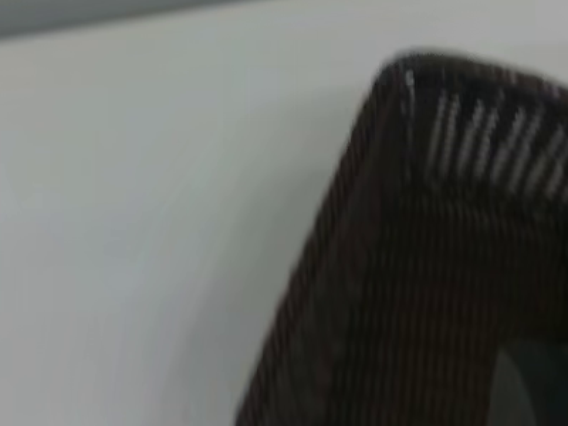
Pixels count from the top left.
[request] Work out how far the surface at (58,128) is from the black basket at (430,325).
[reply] about 0.299 m
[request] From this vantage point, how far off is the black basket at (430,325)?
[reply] about 0.544 m
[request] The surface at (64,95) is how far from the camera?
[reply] about 0.645 m
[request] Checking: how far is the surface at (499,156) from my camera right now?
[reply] about 0.577 m
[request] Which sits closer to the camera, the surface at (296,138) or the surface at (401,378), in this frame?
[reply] the surface at (401,378)
